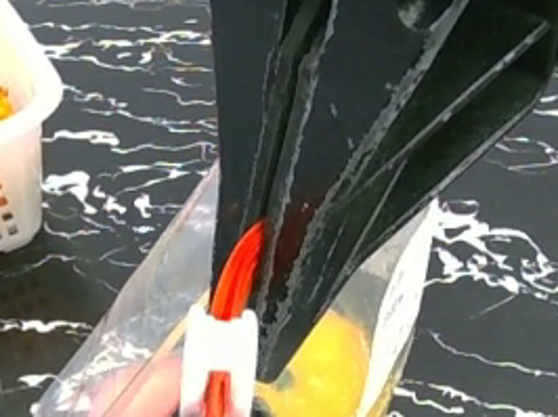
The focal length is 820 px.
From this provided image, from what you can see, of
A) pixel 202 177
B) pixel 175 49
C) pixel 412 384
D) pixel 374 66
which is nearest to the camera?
pixel 374 66

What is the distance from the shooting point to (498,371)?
0.407 m

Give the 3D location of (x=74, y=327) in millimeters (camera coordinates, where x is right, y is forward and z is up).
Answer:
(-115, 451, -67)

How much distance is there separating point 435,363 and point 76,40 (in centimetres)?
44.3

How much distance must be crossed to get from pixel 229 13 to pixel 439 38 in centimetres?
3.1

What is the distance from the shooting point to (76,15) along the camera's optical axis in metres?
0.740

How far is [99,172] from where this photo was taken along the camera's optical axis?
1.838 ft

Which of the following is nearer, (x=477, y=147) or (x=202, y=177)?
(x=477, y=147)

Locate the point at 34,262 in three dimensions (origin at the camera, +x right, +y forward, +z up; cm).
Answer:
(-15.0, 49.6, -3.4)

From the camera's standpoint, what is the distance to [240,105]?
5.02 inches

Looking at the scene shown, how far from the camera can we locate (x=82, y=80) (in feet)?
2.147

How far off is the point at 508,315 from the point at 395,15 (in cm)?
35.5

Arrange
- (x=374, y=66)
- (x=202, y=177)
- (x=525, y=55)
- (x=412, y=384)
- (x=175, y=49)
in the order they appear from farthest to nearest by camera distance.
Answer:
(x=175, y=49) > (x=202, y=177) > (x=412, y=384) > (x=525, y=55) > (x=374, y=66)

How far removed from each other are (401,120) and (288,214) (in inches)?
1.00

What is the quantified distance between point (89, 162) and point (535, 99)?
1.478 feet

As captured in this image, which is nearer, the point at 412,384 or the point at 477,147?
the point at 477,147

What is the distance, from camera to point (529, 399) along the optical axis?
0.394 m

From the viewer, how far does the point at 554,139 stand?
548 millimetres

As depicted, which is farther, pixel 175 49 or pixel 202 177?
pixel 175 49

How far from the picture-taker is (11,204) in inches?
18.52

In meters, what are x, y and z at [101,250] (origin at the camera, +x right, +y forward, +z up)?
(-0.109, 0.500, -0.026)

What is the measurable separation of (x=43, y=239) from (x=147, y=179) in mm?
82

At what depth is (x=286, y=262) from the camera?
0.444 feet
